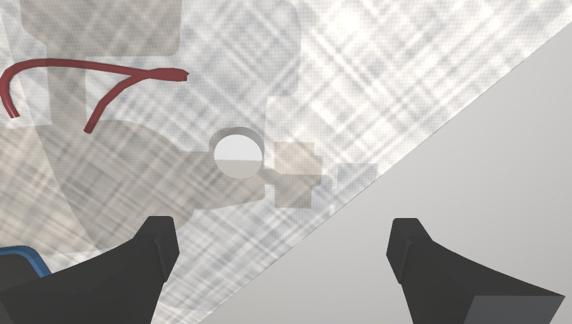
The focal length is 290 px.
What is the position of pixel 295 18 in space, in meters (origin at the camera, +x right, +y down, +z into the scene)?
(0.005, -0.072, 0.145)

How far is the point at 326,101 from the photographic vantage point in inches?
6.39

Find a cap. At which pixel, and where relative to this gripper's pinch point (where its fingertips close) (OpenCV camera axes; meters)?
(239, 152), offset (-0.025, -0.034, 0.048)

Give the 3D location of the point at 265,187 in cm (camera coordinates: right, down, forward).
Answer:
(-1.3, 1.6, 18.7)

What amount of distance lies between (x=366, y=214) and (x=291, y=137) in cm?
100.9

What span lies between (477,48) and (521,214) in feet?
4.090

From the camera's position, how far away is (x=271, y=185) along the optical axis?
0.610 ft

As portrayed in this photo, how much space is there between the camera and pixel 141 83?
162 millimetres

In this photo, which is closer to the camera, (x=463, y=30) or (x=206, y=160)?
(x=463, y=30)

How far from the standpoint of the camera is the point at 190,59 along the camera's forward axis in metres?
0.155

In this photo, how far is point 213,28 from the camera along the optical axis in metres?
0.148

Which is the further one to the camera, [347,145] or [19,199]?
[19,199]

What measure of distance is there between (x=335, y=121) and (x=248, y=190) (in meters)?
0.071

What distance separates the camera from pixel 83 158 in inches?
7.19

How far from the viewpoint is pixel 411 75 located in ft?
0.508

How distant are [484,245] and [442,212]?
0.251m

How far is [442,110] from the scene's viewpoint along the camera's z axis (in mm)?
162
